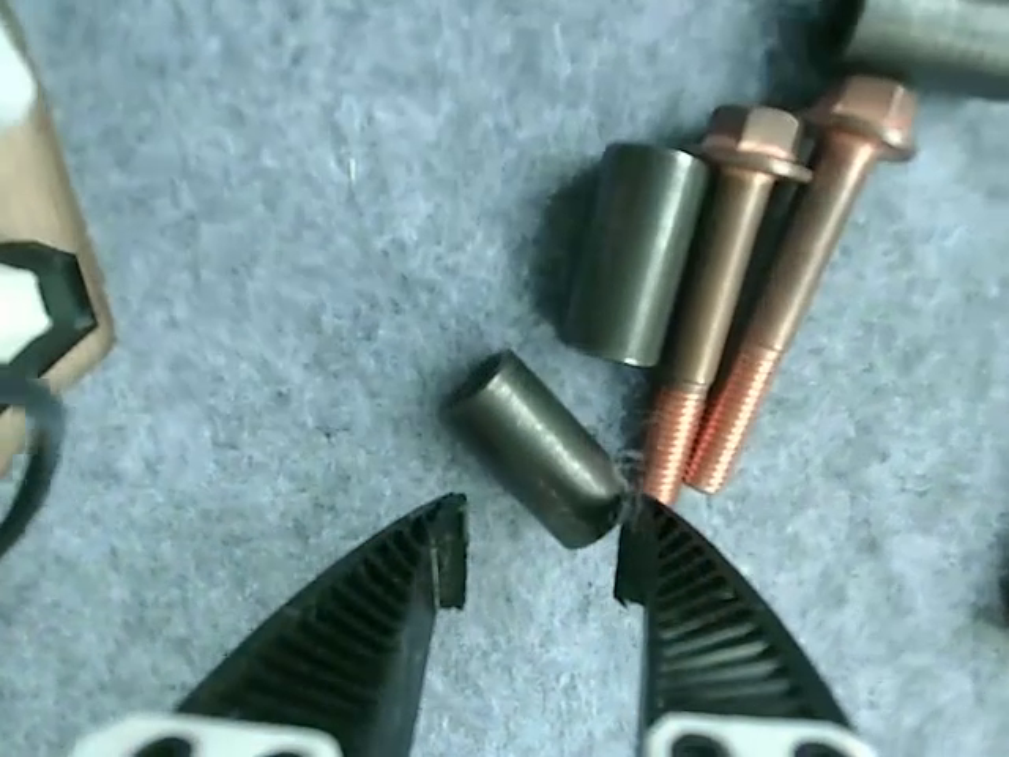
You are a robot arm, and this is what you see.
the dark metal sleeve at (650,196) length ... 0.033 metres
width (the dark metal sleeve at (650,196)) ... 0.016 metres
